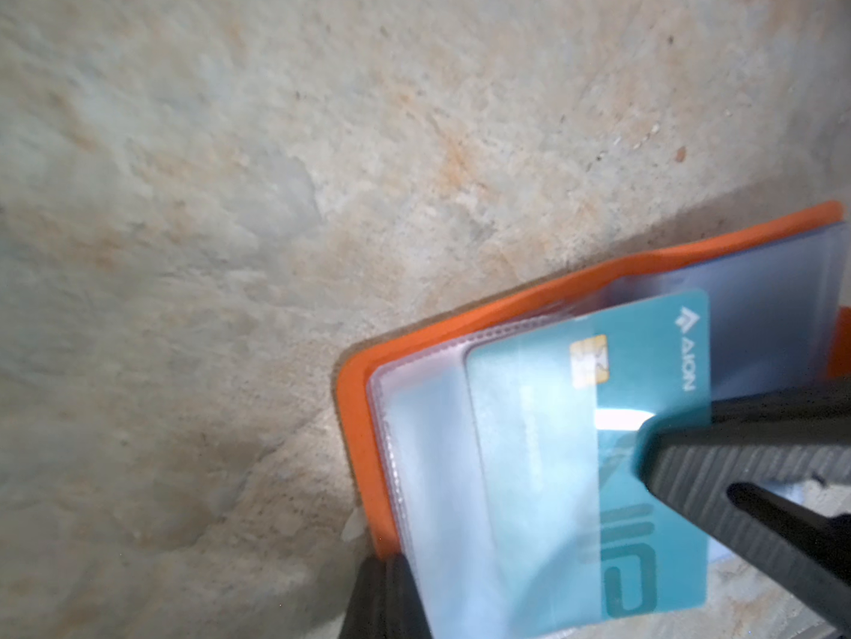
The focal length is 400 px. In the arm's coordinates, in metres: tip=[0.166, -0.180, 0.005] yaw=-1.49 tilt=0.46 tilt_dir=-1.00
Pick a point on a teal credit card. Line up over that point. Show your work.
Teal credit card: pixel (602, 555)
Spot straight below the gripper: (374, 570)
Gap right in the picture ~ 0.059 m
Gap up in the picture ~ -0.005 m, after correcting for the viewing angle (in raw pixels, the point is above the landing spot)
Picture right, in the arm's axes = (cos(yaw), sin(yaw)) = (cos(-1.49), sin(-1.49)) = (0.081, -0.997)
Picture up, in the arm's axes = (-sin(yaw), cos(yaw)) = (0.997, 0.081)
Move = gap right * picture right + gap up * picture up = 0.059 * (0.081, -0.997) + (-0.005) * (0.997, 0.081) = (0.000, -0.059) m
Goal = tip + move = (0.166, -0.180) + (0.000, -0.059) = (0.166, -0.239) m
Distance to move = sqrt(0.000**2 + (-0.059)**2) = 0.059 m
Lined up to begin with (within 0.02 m)? 0.059 >= 0.02, so no
